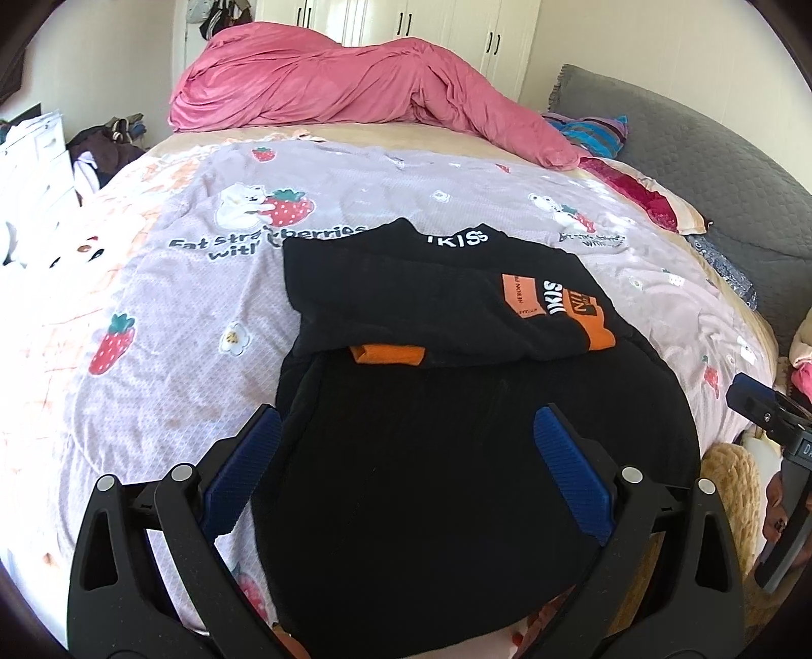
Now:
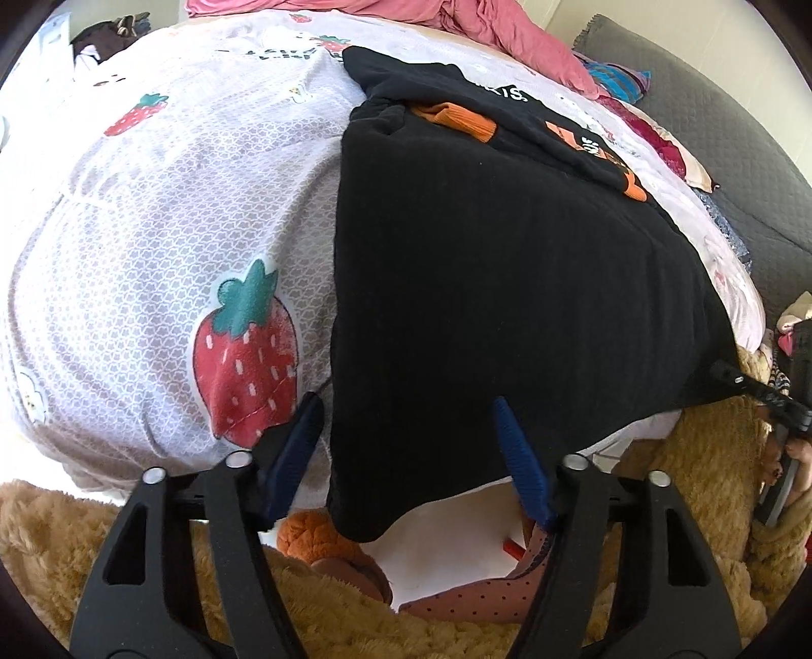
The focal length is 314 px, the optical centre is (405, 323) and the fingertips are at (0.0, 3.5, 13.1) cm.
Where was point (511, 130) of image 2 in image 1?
[441, 350]
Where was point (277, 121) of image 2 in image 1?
[216, 404]
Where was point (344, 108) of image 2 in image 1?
[278, 354]
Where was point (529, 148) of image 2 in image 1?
[465, 361]
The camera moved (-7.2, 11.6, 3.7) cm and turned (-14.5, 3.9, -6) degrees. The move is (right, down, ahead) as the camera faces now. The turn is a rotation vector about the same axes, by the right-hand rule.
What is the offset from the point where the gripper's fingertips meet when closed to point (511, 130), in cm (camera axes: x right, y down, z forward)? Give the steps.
Match in image 1: (441, 350)
Lens distortion: too large to triangulate
Depth by eye ≈ 20.8 cm
Right of the camera ≈ 8.6 cm
Down from the camera ≈ -15.7 cm
From the fingertips = (right, down, depth) - fingertips = (8.6, -15.7, 20.8) - (0.0, 3.5, 13.1) = (8.6, -19.2, 7.7) cm
Between the fingers? no
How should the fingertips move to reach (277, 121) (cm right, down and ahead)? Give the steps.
Match in image 1: (216, 404)
Lens distortion: too large to triangulate
Depth by eye ≈ 14.1 cm
Right of the camera ≈ -7.3 cm
Down from the camera ≈ -11.5 cm
From the fingertips = (right, down, depth) - fingertips = (-7.3, -11.5, 14.1) - (0.0, 3.5, 13.1) = (-7.3, -15.0, 1.0) cm
Between the fingers? no
